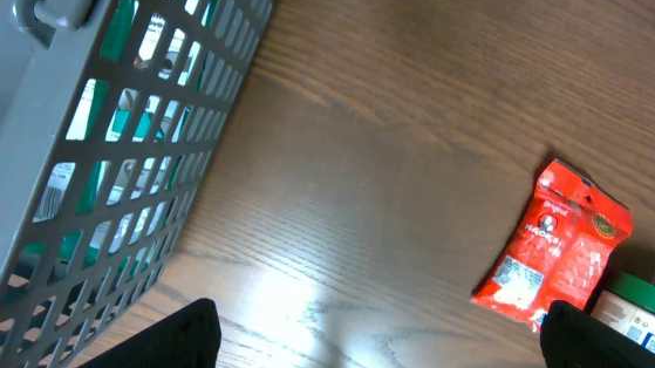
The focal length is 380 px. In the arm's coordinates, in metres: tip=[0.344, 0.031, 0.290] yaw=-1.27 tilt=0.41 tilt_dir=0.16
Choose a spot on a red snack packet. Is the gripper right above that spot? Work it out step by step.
Red snack packet: pixel (577, 223)
Going straight down, the gripper lands at: (358, 204)
Gap right in the picture ≈ 0.214 m
Gap up in the picture ≈ -0.013 m
Picture right, in the arm's axes = (cos(yaw), sin(yaw)) = (cos(-1.27), sin(-1.27)) = (0.296, -0.955)
Picture up, in the arm's axes = (-sin(yaw), cos(yaw)) = (0.955, 0.296)
Move = gap right × picture right + gap up × picture up = 0.214 × (0.296, -0.955) + (-0.013) × (0.955, 0.296) = (0.051, -0.208) m
Goal = tip + move = (0.344, 0.031) + (0.051, -0.208) = (0.395, -0.177) m
Distance to move = √(0.051² + (-0.208)²) = 0.214 m
Lined up (within 0.02 m)? 0.214 ≥ 0.02, so no
